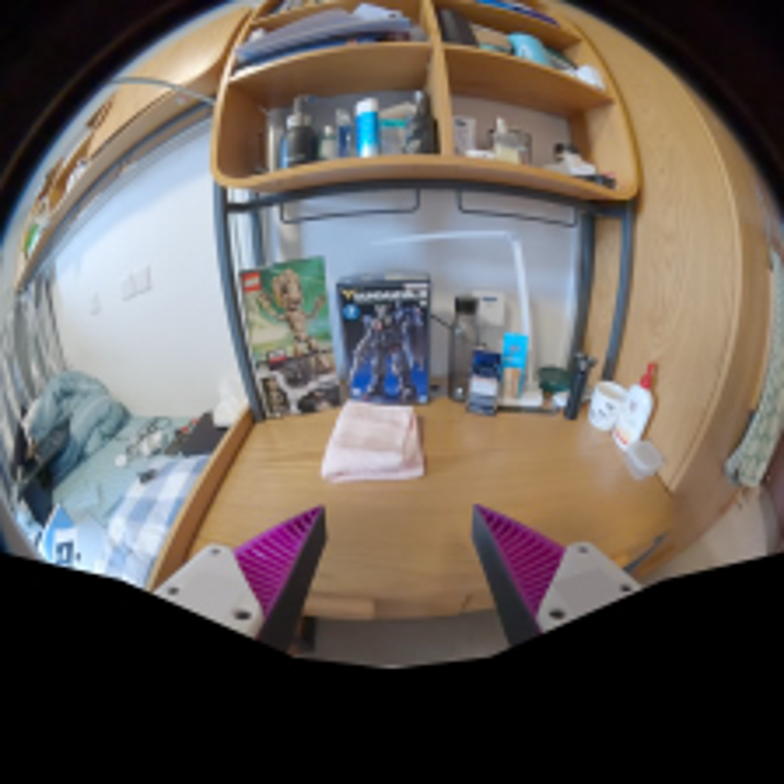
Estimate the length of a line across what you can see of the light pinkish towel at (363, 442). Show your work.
Real span ≈ 16.8 cm
Endpoints: (330, 442), (418, 442)
Apparent span = 418 - 330 = 88 px
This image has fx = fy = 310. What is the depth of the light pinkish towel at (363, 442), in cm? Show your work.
Depth = focal length · real span / apparent span = 310 · 16.8 / 88 = 59.2 cm
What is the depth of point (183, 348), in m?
0.88
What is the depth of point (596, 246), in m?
0.62
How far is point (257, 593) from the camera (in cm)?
7.4
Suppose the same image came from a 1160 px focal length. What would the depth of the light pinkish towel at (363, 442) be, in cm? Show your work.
Depth = focal length · real span / apparent span = 1160 · 16.8 / 88 = 221.5 cm
